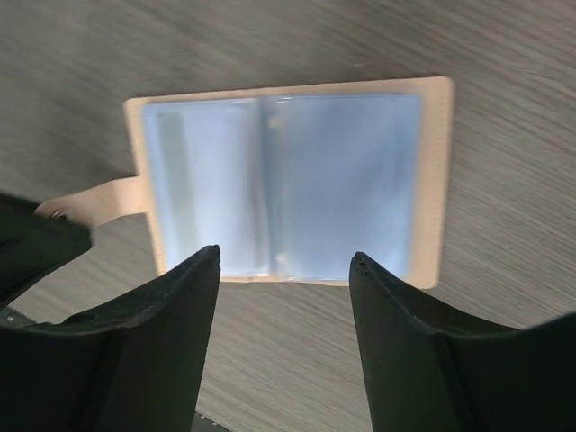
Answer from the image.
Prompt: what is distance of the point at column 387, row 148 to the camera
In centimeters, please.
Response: 16.7 centimeters

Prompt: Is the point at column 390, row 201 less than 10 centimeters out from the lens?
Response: no

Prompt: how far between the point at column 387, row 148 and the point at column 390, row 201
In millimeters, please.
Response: 26 millimeters

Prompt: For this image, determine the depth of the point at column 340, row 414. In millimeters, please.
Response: 228 millimeters

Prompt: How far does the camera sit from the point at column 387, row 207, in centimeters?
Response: 17.6 centimeters

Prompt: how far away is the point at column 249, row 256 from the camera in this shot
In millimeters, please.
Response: 196 millimeters

